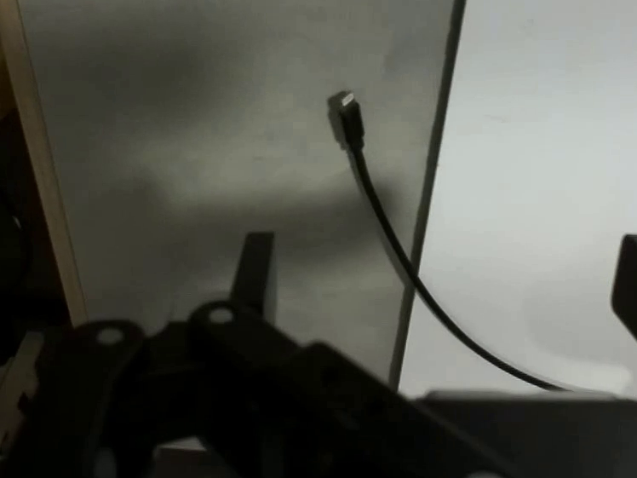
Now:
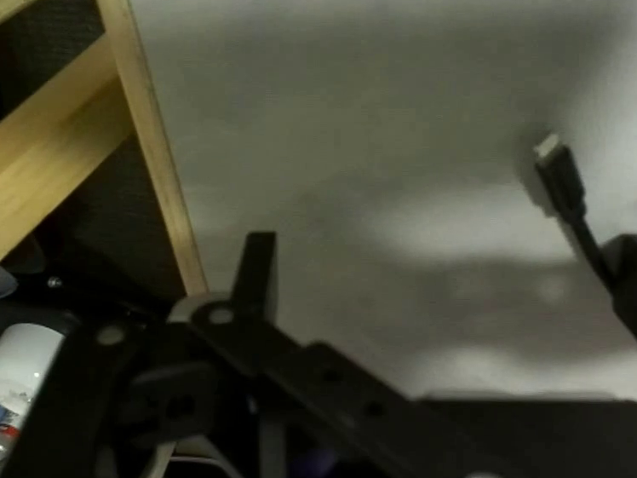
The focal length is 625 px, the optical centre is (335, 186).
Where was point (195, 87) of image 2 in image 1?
[71, 97]
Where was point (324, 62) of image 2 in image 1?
[161, 87]
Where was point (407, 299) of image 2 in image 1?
[218, 243]
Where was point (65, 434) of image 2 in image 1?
on the gripper
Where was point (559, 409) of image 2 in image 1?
on the gripper
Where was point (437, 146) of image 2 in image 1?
[233, 141]
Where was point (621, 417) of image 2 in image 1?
on the gripper
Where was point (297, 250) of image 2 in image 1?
[141, 210]
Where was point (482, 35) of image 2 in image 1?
[256, 77]
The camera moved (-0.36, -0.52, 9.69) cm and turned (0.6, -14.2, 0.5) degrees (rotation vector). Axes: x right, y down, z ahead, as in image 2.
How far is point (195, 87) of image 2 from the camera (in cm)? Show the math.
Same point in image 1: (71, 97)
Lens distortion: small
Without the rotation = (71, 97) rotated by (-0.6, 14.2, -0.5) degrees = (239, 111)
Shift in x = 239 - 195 = 44 px
Pixels from centre = 239 - 335 = -96 px
Depth = (focal length · move right - pixels from centre · move ahead) / shift = (625 · (-0.36) - (-96) · 9.69) / 44 = (-225 - (-930.24)) / 44 = 705.24 / 44 = 16.0 cm
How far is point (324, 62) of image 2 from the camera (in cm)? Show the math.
Same point in image 1: (161, 87)
Lens distortion: small
Without the rotation = (161, 87) rotated by (-0.6, 14.2, -0.5) degrees = (320, 98)
Shift in y = 98 - 62 = 36 px
Pixels from centre = 98 - 186 = -88 px
Depth = (focal length · move down - pixels from centre · move ahead) / shift = (625 · (-0.52) - (-88) · 9.69) / 36 = (-325 - (-852.72)) / 36 = 527.72 / 36 = 14.7 cm
